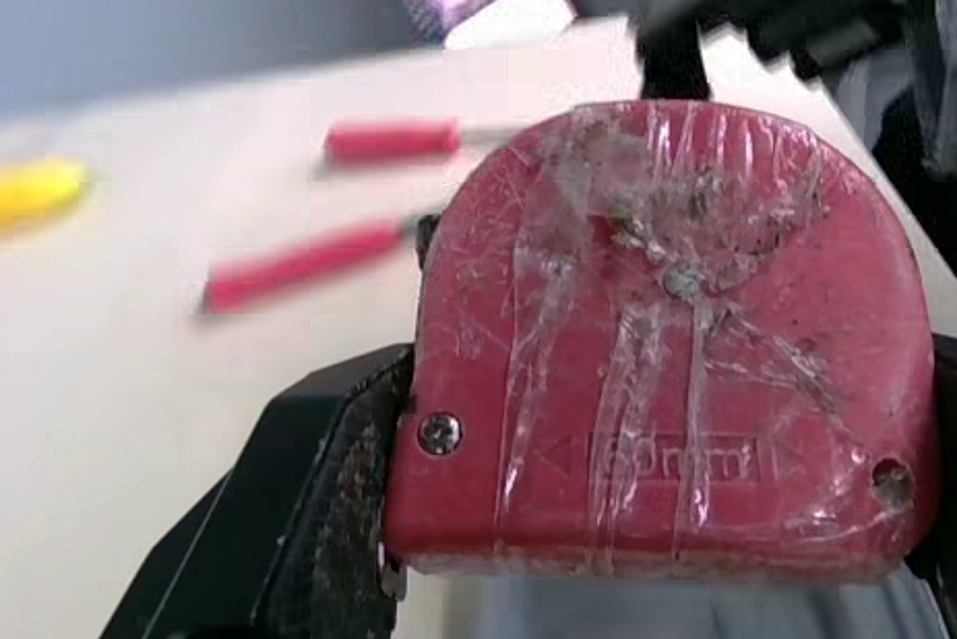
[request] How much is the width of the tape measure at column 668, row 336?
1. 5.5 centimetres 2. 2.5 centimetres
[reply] 1
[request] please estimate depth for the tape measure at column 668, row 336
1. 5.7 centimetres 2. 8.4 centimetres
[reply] 2
